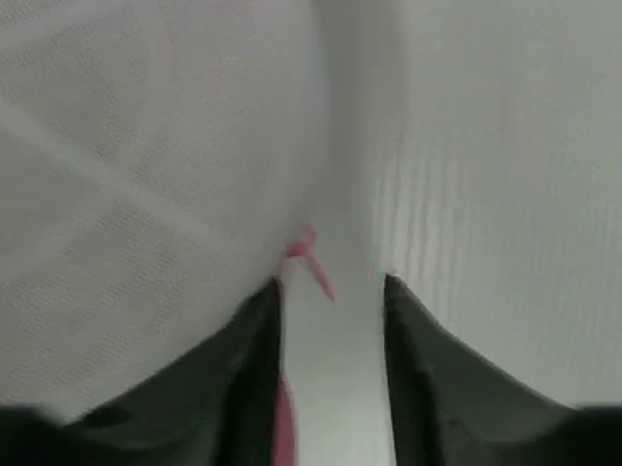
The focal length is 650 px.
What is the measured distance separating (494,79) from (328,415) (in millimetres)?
122

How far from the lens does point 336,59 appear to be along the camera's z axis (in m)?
0.200

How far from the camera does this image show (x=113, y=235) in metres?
0.185

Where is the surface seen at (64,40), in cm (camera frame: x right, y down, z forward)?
(-6.6, -5.2, 17.4)

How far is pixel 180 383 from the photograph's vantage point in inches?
3.55

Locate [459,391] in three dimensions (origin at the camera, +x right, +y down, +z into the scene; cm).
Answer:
(1.9, 2.1, 8.5)

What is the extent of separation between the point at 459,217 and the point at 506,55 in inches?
2.08

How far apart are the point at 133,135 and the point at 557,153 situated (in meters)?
0.130

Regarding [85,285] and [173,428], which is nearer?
[173,428]

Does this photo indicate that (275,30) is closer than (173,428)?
No

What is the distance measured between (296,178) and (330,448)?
91mm

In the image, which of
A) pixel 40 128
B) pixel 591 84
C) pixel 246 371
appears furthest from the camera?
pixel 591 84

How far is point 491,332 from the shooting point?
0.212 metres

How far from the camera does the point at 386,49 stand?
200 mm

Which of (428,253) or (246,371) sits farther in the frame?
(428,253)

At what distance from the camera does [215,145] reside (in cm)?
19.0

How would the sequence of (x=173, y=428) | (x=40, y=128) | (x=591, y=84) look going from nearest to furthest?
1. (x=173, y=428)
2. (x=40, y=128)
3. (x=591, y=84)

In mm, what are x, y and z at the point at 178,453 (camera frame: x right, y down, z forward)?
(-12, 19, 59)

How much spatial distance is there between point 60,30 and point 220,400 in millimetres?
130

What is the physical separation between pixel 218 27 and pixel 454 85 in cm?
7.4

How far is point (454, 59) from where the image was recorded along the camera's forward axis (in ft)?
0.655

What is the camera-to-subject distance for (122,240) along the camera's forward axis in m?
0.187

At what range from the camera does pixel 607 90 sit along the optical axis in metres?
0.200
